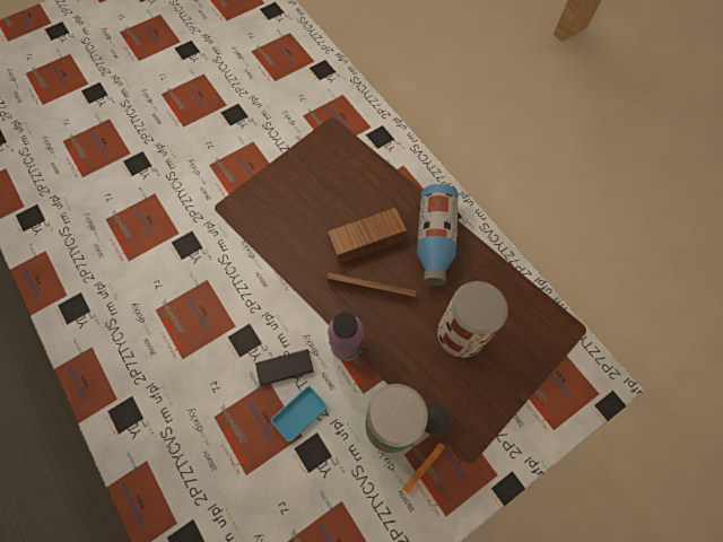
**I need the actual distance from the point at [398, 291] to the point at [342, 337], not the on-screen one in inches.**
5.4

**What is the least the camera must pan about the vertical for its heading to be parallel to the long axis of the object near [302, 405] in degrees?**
47

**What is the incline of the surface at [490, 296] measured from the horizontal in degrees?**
1

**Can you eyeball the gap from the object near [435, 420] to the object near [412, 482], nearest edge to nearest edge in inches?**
0.4

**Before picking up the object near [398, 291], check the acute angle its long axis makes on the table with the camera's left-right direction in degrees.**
12

